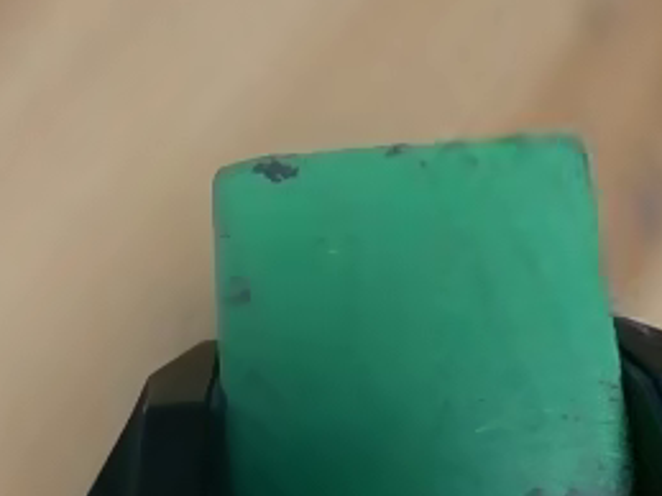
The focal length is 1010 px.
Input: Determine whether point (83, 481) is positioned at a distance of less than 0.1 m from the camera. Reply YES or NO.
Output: NO.
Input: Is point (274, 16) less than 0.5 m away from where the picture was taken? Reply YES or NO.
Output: YES.
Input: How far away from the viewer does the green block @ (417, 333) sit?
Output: Approx. 0.103 m.
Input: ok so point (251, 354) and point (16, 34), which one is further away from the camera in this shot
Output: Point (16, 34).
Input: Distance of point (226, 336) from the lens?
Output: Approx. 0.104 m.
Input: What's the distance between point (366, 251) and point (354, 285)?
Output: Approx. 0.004 m.
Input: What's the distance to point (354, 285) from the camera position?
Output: Approx. 0.105 m.
